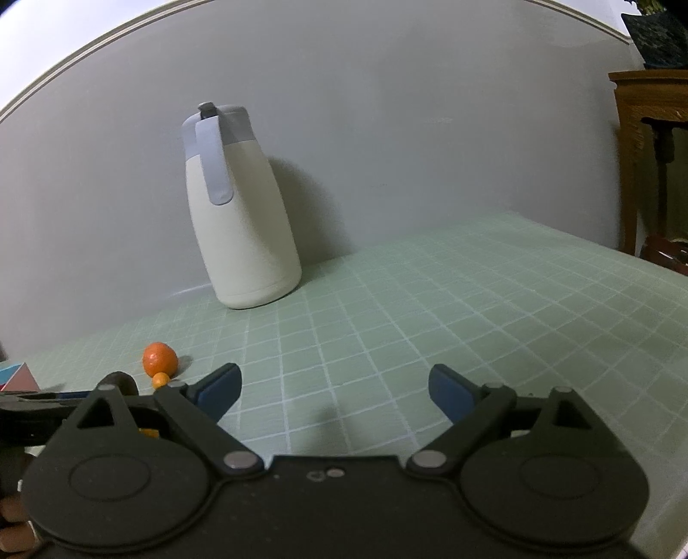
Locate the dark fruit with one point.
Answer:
(121,382)

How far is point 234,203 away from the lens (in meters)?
0.361

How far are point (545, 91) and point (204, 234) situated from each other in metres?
0.746

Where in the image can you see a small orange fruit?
(161, 379)

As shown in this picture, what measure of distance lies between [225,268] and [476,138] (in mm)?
498

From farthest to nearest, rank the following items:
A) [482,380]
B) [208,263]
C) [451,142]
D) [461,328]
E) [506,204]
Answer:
1. [506,204]
2. [451,142]
3. [208,263]
4. [461,328]
5. [482,380]

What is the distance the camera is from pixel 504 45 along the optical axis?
0.451 meters

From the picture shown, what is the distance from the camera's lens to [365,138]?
1.609 ft

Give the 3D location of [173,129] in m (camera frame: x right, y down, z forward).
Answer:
(-0.270, -0.270, 0.436)

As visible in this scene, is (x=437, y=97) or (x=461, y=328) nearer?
(x=461, y=328)

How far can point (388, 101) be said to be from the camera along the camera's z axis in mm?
473

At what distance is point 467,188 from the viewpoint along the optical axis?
546 millimetres

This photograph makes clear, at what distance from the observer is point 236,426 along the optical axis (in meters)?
0.213

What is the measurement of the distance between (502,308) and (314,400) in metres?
0.195

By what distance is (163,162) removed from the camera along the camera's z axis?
17.73 inches

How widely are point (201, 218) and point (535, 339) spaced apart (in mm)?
389

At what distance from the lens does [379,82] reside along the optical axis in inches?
18.11

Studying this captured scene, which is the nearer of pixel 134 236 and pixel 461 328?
pixel 461 328

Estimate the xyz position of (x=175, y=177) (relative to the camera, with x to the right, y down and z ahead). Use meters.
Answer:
(-0.267, -0.191, 0.463)
